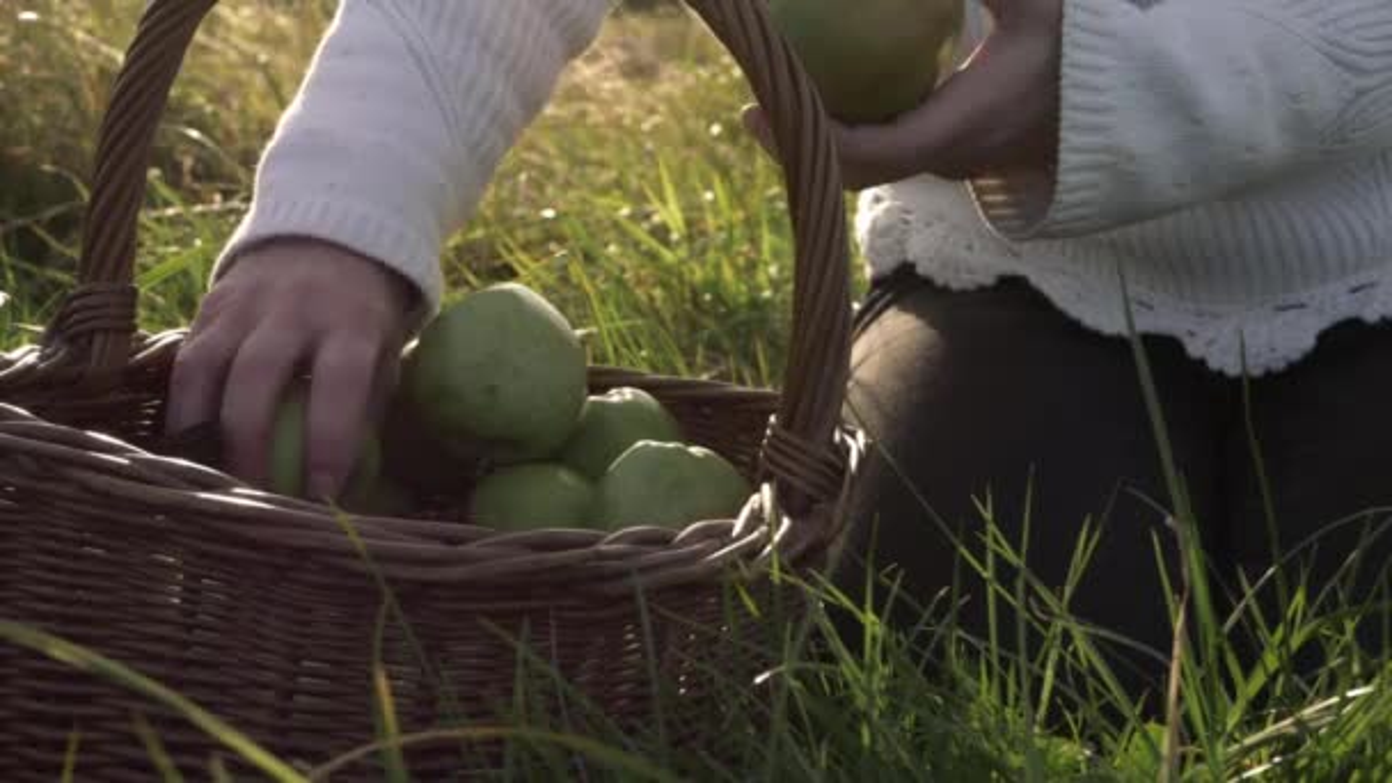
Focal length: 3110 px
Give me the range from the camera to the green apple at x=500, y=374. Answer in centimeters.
Approximately 139.1 cm
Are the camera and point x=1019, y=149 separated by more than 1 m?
Yep
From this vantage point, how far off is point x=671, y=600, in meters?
Approximately 1.221 m
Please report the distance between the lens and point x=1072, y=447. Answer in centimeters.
Approximately 155.6 cm
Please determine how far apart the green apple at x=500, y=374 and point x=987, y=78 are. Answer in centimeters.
Approximately 25.9 cm
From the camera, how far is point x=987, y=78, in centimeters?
Approximately 141.1 cm
